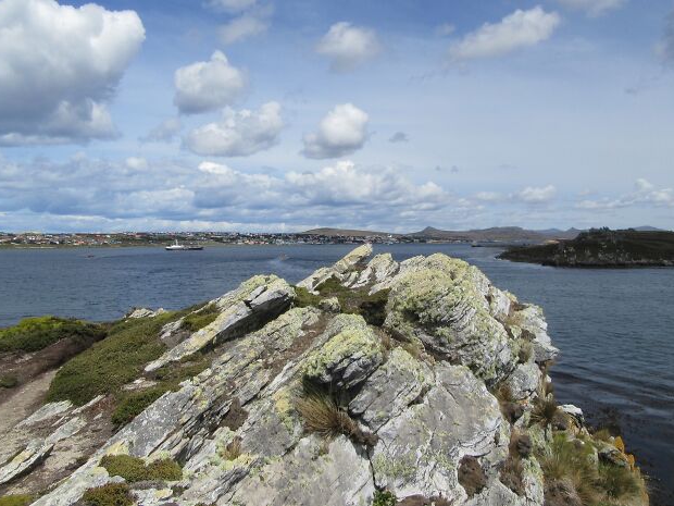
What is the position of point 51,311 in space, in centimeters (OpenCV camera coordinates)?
(-4448, 922, 7665)

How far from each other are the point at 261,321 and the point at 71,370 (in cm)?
883

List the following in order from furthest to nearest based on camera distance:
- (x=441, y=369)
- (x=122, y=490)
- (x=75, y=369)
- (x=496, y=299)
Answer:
(x=496, y=299)
(x=75, y=369)
(x=441, y=369)
(x=122, y=490)

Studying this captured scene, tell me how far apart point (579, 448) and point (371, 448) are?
12152 mm

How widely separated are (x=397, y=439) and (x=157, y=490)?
7280mm

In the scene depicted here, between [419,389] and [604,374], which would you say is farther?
[604,374]

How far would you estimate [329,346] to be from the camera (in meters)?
16.9

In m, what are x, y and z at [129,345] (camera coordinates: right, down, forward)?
(-10.46, 4.69, 24.72)

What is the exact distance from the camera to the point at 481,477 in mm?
16174

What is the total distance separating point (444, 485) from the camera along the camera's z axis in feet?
50.3

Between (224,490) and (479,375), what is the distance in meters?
11.1

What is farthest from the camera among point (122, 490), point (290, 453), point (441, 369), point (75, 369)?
point (75, 369)

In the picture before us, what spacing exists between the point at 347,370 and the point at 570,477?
11.5 meters

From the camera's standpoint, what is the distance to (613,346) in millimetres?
50658

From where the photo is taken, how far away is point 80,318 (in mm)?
69699

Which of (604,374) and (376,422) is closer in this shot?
(376,422)

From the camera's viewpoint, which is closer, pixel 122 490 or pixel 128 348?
pixel 122 490

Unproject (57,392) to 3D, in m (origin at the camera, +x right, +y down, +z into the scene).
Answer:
(-12.14, 6.06, 21.32)

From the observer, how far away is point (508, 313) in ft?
96.5

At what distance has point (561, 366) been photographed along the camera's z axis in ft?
146

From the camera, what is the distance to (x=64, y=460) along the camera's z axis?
15896 millimetres

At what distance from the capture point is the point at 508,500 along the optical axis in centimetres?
1633

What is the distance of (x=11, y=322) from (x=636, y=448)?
244 ft
